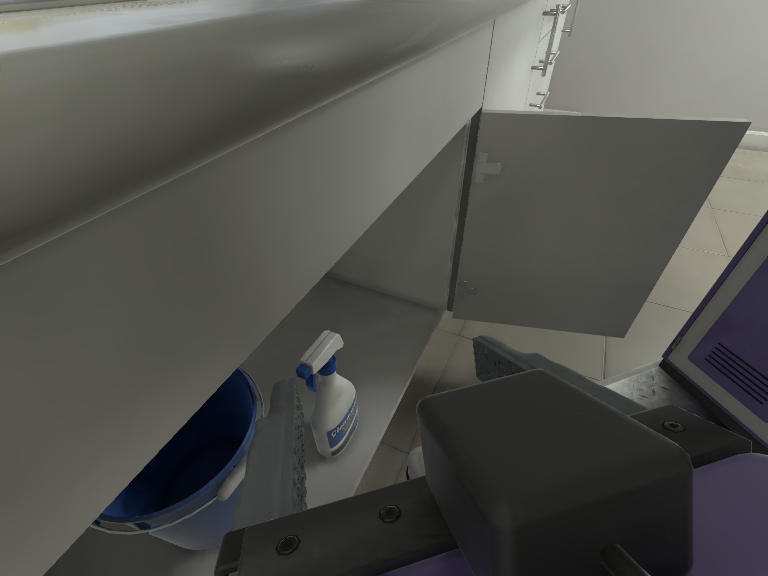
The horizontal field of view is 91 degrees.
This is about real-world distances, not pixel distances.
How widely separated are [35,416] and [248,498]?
4.00 inches

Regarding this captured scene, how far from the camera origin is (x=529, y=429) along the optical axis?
6.3 cm

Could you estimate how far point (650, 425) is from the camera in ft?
0.306

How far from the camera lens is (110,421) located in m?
0.172

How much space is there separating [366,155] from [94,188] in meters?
0.257

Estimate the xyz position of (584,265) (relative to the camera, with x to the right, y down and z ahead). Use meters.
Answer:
(0.434, -0.049, 0.819)

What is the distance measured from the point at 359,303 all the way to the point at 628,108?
235.3cm

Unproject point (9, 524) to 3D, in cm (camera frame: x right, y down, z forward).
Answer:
(-14.3, 9.0, 14.5)

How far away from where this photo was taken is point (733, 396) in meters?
0.678

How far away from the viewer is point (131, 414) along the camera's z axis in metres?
0.181

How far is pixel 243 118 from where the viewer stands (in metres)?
0.127

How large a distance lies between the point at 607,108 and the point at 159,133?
2.921 meters

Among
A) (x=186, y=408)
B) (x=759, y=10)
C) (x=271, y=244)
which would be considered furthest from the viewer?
(x=759, y=10)

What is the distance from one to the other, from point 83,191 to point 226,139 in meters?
0.048

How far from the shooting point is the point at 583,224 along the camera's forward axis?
2.489 ft

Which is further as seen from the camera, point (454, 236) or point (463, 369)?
point (463, 369)

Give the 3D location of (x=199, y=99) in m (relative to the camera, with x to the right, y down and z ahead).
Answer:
(-0.054, -0.055, 0.110)

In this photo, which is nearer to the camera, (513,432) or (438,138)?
(513,432)

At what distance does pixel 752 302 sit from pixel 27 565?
0.882 m

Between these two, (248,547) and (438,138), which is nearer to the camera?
(248,547)

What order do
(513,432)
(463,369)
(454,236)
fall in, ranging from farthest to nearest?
(463,369)
(454,236)
(513,432)

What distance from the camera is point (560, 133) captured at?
0.658 metres

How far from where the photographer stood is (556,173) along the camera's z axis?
70.4cm
